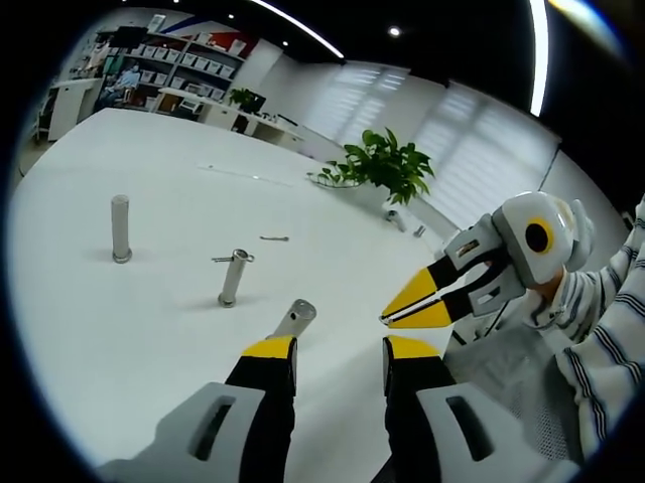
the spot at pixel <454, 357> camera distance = 28.8 cm
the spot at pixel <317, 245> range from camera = 39.3 cm
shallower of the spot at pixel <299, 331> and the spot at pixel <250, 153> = the spot at pixel <299, 331>
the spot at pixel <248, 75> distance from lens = 333.9 cm
